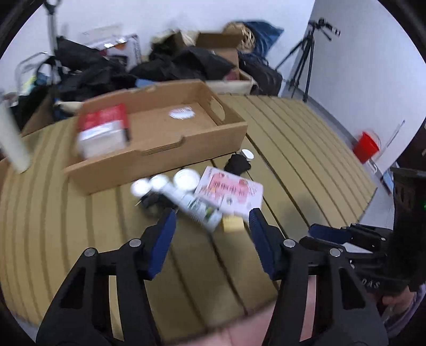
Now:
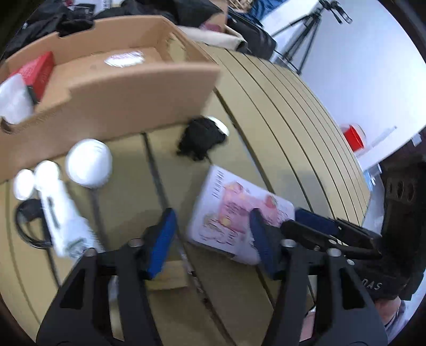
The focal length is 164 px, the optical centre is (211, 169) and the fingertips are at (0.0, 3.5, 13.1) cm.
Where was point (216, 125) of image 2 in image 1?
[245, 158]
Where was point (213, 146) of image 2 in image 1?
[245, 172]
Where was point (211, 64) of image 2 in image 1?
[244, 122]
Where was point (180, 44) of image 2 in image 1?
[219, 104]
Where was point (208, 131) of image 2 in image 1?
[241, 162]
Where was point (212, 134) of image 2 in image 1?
[244, 164]
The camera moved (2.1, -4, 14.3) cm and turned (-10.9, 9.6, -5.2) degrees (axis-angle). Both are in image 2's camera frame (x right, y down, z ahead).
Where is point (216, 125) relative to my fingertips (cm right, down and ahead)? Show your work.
Match in image 1: (245, 158)
Lens distortion: small
Without the rotation = (245, 158) rotated by (10.9, -9.6, 5.2) degrees = (220, 128)
Shift in x = 220 - 216 = 4 px, too small to triangulate
Depth by eye ≈ 15.0 cm
Right of the camera = (x - centre x) × depth / focal length = (216 - 211) × 15.0 / 164 = 0.5 cm
Down from the camera = (y - centre y) × depth / focal length = (125 - 169) × 15.0 / 164 = -4.0 cm
From the fingertips = (right, down, depth) - fingertips = (0.5, -4.0, 15.0) - (0.0, 3.5, 13.1) = (0.5, -7.5, 1.9) cm
Between the fingers? no
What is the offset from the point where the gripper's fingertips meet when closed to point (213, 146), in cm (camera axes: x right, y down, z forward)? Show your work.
Match in image 1: (245, 172)
Lens distortion: small
Without the rotation = (245, 172) rotated by (10.9, -9.6, 5.2) degrees = (218, 143)
Shift in x = 218 - 213 = 5 px, too small to triangulate
Depth by eye ≈ 15.1 cm
Right of the camera = (x - centre x) × depth / focal length = (213 - 211) × 15.1 / 164 = 0.2 cm
Down from the camera = (y - centre y) × depth / focal length = (146 - 169) × 15.1 / 164 = -2.1 cm
From the fingertips = (right, down, depth) - fingertips = (0.2, -2.1, 15.1) - (0.0, 3.5, 13.1) = (0.2, -5.6, 2.0) cm
Between the fingers? no
